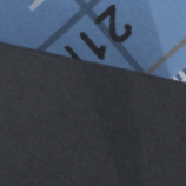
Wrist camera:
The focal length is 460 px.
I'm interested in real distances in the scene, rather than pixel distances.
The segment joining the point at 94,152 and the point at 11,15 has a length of 8.3 cm.
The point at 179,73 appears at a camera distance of 20.8 cm.
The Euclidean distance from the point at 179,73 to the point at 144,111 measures 7.1 cm.
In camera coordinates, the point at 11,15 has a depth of 19.6 cm.
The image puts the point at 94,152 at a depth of 14.1 cm.
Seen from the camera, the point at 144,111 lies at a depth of 14.2 cm.
